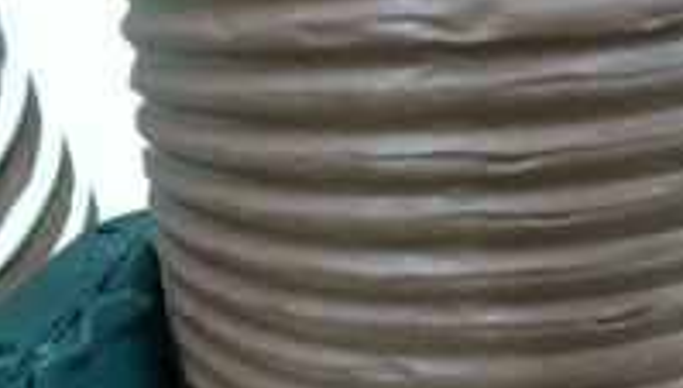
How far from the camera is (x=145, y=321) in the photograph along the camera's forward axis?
3.38 inches

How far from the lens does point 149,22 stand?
6.7 cm

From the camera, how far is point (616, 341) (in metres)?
0.057

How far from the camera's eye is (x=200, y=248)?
6.9cm

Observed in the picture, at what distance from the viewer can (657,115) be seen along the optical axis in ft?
0.169

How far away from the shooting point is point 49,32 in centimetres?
34.8

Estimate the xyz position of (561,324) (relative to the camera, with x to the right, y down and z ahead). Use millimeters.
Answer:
(17, 10, 56)

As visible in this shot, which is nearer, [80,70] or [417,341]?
[417,341]

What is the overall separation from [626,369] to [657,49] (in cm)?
2.5

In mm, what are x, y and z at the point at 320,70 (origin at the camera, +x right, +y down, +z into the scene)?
(-1, -9, 57)

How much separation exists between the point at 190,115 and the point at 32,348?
27mm

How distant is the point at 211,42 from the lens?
0.061 metres

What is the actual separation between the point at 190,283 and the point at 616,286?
39mm

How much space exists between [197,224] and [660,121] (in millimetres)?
40

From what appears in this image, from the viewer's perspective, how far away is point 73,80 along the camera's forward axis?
32.9cm

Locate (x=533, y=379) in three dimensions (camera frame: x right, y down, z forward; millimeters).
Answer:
(16, 15, 58)

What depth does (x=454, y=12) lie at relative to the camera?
51mm

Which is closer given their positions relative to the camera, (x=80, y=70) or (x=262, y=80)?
(x=262, y=80)

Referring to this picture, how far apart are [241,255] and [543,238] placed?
2.6 cm
